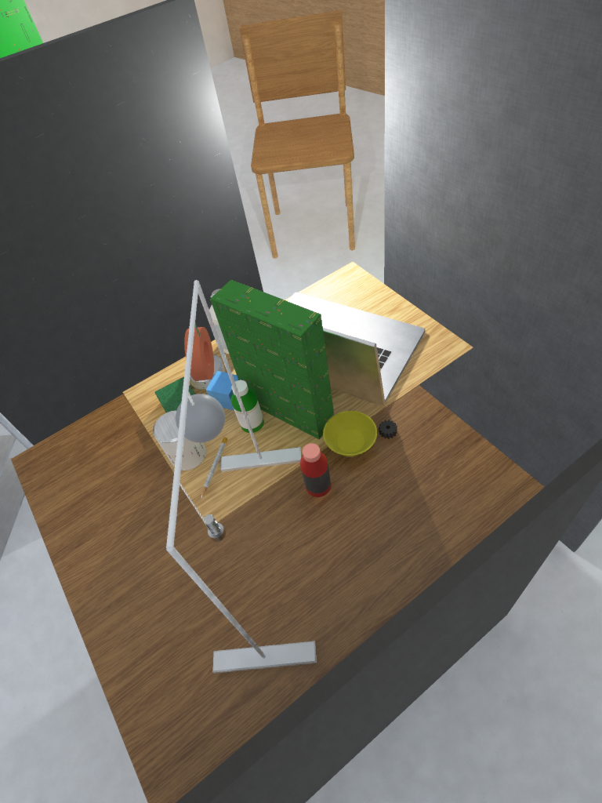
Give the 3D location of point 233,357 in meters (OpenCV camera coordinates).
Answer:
(-0.130, -0.084, 0.982)

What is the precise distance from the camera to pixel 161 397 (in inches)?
42.92

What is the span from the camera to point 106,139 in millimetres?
1066

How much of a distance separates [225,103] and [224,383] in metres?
3.413

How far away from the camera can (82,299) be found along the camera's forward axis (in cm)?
125.0

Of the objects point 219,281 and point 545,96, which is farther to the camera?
point 219,281

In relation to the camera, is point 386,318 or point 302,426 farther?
point 386,318

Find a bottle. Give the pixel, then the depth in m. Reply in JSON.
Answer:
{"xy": [315, 470], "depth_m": 0.871}

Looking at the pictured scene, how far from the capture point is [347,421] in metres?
1.019

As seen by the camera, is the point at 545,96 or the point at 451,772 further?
the point at 451,772

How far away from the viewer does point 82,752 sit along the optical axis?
1311mm

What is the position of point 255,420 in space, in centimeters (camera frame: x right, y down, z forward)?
(-9.1, 3.9, 102.5)

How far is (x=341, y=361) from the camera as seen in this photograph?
959 millimetres

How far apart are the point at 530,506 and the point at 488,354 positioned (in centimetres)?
73.5

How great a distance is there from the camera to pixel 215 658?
783 millimetres

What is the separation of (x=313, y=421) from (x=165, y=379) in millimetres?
404

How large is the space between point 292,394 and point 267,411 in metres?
0.141

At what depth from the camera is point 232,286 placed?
0.883 m
